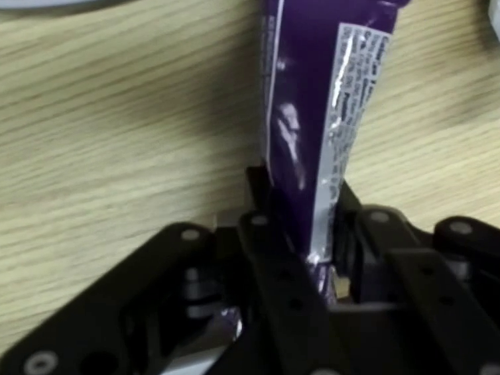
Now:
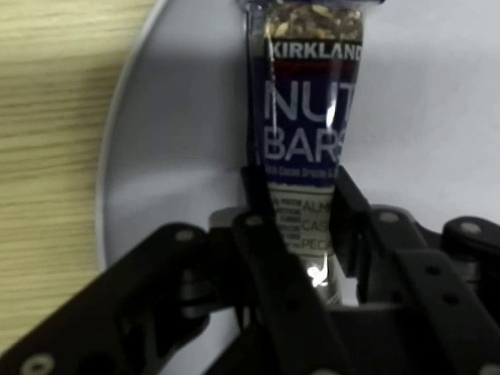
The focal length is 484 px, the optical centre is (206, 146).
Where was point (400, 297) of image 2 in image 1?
on the gripper
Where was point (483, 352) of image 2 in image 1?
on the gripper
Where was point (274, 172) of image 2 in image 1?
moved
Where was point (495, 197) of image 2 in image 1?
out of view
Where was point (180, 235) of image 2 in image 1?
on the gripper
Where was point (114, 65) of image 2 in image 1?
out of view
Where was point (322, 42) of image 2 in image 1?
out of view
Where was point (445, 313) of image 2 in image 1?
on the gripper
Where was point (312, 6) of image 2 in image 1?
out of view
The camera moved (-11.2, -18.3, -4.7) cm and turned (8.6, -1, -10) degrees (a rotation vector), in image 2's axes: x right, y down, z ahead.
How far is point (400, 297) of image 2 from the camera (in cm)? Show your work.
Match in image 1: it moves with the camera, so can't triangulate
Estimated depth ≈ 9.7 cm
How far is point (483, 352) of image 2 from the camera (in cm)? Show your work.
Match in image 1: it moves with the camera, so can't triangulate
Estimated depth ≈ 7.3 cm
